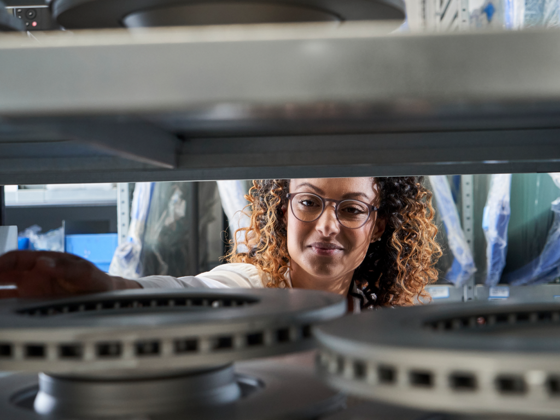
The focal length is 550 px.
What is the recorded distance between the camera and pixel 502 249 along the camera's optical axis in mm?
2382

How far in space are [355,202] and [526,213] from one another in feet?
4.55

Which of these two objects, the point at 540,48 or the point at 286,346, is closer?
the point at 540,48

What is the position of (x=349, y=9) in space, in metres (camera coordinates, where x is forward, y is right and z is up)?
(0.64, 0.08, 0.23)

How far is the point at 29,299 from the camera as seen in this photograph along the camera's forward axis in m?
0.64

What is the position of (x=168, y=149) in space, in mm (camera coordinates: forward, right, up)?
(735, -146, 80)

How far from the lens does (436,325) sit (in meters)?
0.49

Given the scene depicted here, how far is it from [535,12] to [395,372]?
2.23 meters

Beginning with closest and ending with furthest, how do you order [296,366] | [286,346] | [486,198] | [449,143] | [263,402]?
[286,346], [263,402], [296,366], [449,143], [486,198]

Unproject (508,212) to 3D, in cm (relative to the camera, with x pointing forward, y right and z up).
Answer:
(235, 99, -1)

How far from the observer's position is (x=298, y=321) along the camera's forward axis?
1.45 feet

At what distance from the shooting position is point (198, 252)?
2.78 metres

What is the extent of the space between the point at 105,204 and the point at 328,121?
258cm

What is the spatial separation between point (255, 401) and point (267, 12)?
1.29 feet

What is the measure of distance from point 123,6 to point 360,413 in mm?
475

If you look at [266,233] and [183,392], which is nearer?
[183,392]

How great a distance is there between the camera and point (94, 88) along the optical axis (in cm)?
32

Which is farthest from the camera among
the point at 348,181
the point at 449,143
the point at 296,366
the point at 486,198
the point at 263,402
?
the point at 486,198

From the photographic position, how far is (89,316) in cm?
59

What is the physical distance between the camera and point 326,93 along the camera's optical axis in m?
0.31

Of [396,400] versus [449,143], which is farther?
[449,143]

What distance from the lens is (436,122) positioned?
2.17 feet

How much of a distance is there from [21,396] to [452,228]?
2.08m
